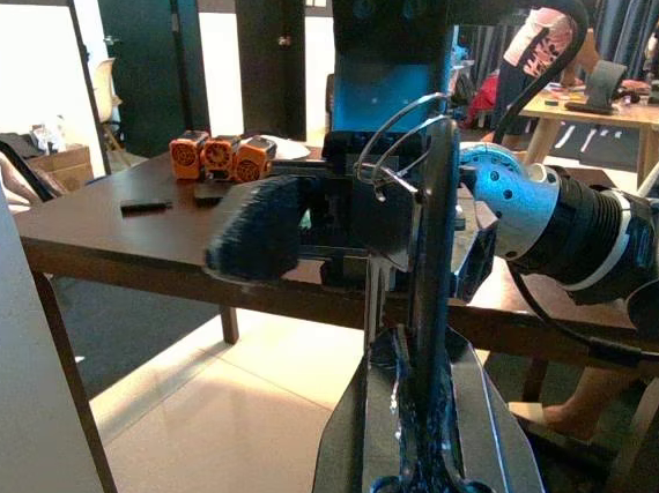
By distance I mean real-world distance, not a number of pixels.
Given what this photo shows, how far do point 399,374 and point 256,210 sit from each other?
0.073 m

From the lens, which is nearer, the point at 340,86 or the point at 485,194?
the point at 340,86

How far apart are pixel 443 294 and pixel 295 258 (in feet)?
0.279

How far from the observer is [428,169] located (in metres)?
0.081

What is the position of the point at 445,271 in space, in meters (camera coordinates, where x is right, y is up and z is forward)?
(0.021, -0.005, 0.085)

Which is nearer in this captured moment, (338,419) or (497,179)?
(338,419)

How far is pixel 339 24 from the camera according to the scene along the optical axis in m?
0.176

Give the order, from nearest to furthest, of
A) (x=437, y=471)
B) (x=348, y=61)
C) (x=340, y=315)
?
(x=437, y=471)
(x=348, y=61)
(x=340, y=315)

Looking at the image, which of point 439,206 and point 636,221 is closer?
point 439,206

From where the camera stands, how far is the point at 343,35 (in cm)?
17.8

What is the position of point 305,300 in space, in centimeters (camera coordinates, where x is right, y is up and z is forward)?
(-3.0, -7.4, 64.2)

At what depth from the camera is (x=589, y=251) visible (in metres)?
0.271

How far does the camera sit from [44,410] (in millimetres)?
748

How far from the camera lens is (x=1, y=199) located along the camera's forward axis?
62.7 cm

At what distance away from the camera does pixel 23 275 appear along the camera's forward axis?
682 mm

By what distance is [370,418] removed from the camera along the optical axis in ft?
0.241

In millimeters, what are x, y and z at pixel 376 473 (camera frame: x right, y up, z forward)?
(7, -32, 66)

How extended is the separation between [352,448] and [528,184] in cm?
22.6

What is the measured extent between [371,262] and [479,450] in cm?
11.9

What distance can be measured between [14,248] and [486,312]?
0.639 m

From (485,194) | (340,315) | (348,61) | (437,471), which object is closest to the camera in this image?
(437,471)

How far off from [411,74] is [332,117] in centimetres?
3.5

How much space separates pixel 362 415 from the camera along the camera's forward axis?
0.251 feet
